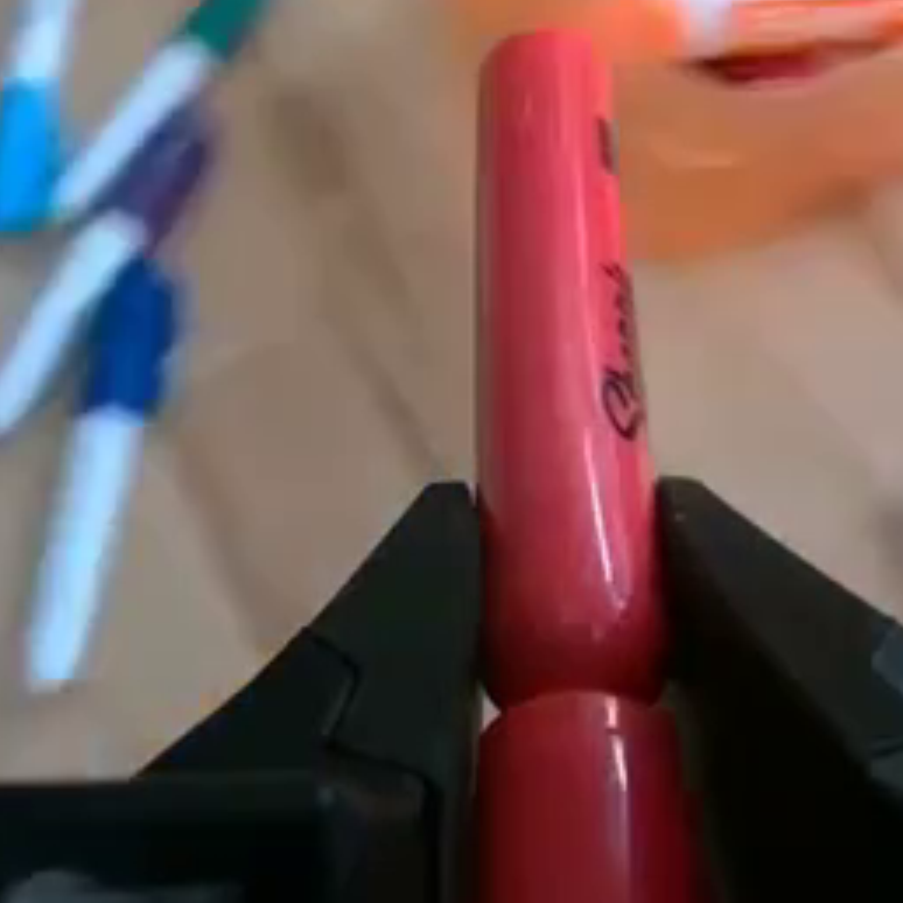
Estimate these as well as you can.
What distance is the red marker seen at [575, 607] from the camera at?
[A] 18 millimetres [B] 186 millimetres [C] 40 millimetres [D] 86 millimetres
D
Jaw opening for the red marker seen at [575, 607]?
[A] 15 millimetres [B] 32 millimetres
A
